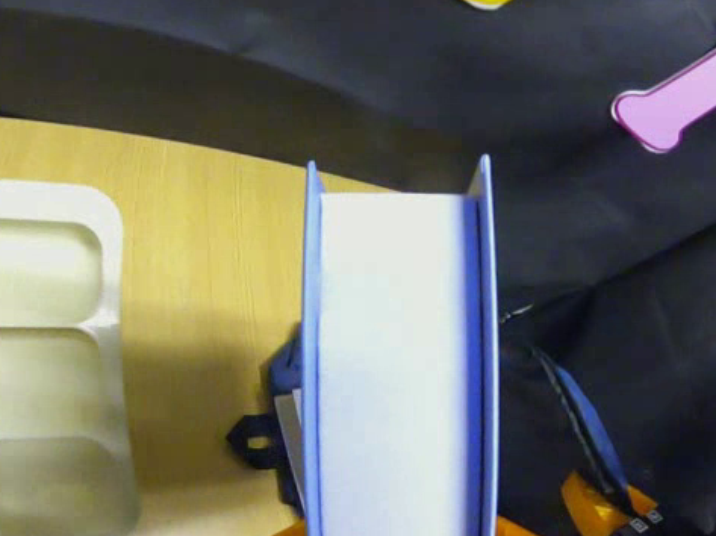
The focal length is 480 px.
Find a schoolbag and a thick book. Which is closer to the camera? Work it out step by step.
Schoolbag: pixel (270, 417), depth ≈ 45.6 cm
Thick book: pixel (400, 447), depth ≈ 10.1 cm
Compare the depths: 10.1 < 45.6
Closer to the camera: thick book
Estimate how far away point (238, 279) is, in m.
0.496
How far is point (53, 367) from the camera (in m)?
0.202
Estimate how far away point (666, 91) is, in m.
0.470
